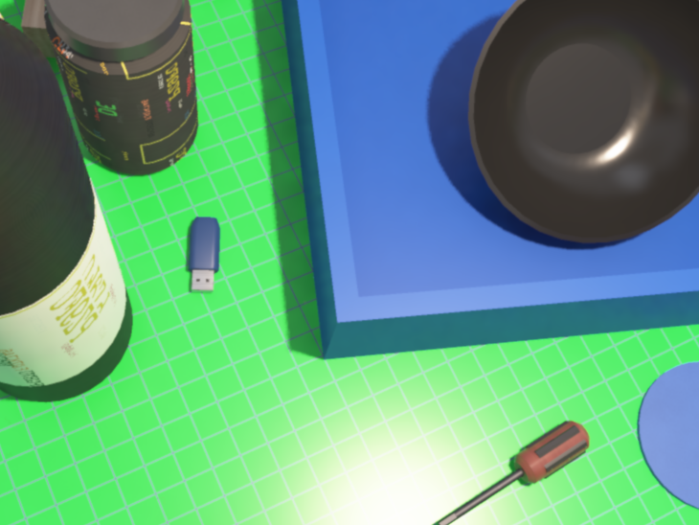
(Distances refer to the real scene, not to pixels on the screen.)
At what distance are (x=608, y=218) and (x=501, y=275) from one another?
0.073 metres

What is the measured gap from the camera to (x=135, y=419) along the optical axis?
50.7cm

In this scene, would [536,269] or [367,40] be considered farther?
[367,40]

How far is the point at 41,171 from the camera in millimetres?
299

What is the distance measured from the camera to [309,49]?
1.673 ft

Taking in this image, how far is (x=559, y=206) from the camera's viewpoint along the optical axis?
1.848 feet

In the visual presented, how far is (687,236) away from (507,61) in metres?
0.157

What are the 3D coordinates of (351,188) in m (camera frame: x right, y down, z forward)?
(0.001, -0.044, 0.564)

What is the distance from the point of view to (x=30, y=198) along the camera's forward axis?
0.984ft

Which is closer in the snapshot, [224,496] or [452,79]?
[224,496]

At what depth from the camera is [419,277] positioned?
550 mm

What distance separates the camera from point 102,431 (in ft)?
1.649

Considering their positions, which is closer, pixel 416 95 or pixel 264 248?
pixel 264 248

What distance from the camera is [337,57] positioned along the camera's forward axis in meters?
0.594

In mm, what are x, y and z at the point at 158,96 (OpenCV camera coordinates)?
(-96, -83, 476)

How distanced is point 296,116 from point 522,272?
16.5 centimetres

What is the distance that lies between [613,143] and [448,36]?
0.125 m
